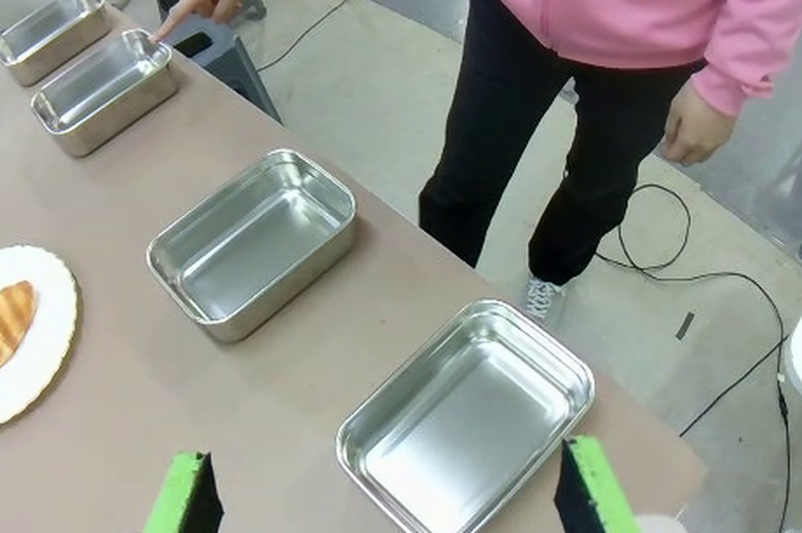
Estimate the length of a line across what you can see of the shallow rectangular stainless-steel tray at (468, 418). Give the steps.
True size ≈ 18.8 cm
Edges: (381, 506), (550, 337)
Size in the image = √((550 - 381)² + (506 - 337)²) = 239 px
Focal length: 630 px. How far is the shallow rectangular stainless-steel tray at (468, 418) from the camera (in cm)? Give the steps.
Distance = focal length × true size / size in the image = 630 × 18.8 / 239 = 49.6 cm
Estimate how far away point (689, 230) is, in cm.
157.3
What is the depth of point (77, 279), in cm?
64.1
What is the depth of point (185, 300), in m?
0.579
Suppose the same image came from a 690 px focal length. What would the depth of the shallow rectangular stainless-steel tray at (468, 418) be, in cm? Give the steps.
Distance = focal length × true size / size in the image = 690 × 18.8 / 239 = 54.3 cm
